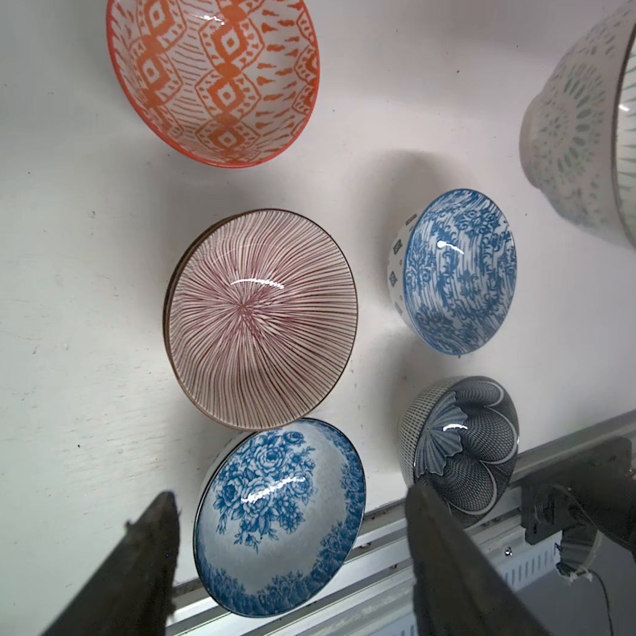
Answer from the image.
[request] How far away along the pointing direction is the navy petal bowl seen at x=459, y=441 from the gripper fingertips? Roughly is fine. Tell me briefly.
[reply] The navy petal bowl seen at x=459, y=441: 20 centimetres.
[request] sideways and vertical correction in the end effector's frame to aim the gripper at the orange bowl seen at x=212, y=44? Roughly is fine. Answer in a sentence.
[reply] To center the orange bowl seen at x=212, y=44 on the tool axis, the gripper moves 5 centimetres to the left and 10 centimetres up.
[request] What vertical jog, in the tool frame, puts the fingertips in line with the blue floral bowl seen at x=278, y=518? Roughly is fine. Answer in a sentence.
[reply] The blue floral bowl seen at x=278, y=518 is 19 centimetres down.
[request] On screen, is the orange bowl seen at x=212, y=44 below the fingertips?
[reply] No.
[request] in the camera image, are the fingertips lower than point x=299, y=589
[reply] No.
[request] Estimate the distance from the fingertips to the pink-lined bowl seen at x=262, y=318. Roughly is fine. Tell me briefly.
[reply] Around 18 centimetres, I'd say.
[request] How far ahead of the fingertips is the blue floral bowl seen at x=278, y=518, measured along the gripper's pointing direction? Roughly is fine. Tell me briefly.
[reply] About 13 centimetres, forward only.
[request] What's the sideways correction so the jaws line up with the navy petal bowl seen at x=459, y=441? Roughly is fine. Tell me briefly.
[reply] Looks like 15 centimetres to the right.
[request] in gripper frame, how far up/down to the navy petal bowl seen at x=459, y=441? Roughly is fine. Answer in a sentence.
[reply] The up/down offset of the navy petal bowl seen at x=459, y=441 from the tool axis, in the end effector's frame, is 20 centimetres down.
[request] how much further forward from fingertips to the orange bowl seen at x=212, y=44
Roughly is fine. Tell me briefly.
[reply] About 23 centimetres along the axis.
